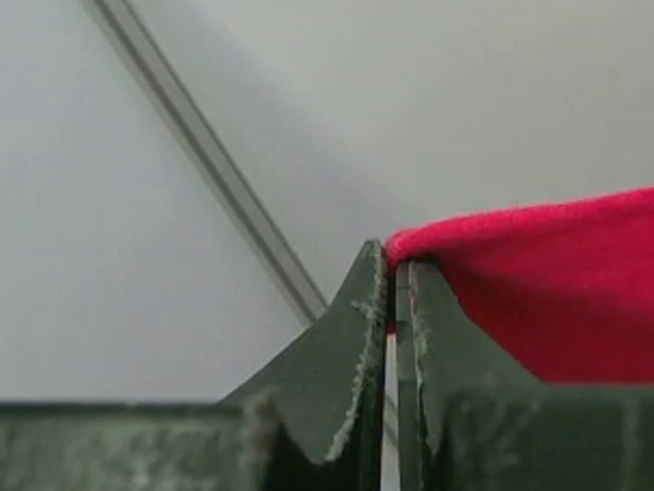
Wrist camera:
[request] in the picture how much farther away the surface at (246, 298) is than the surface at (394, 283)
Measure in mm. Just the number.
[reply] 711
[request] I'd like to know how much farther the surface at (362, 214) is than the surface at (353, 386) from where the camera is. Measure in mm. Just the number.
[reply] 812
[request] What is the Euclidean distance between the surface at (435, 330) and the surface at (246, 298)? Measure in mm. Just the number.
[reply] 742
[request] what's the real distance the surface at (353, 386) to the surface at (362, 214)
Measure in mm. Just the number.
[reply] 814
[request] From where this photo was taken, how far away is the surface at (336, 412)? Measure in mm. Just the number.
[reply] 81
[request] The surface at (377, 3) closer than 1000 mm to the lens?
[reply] yes
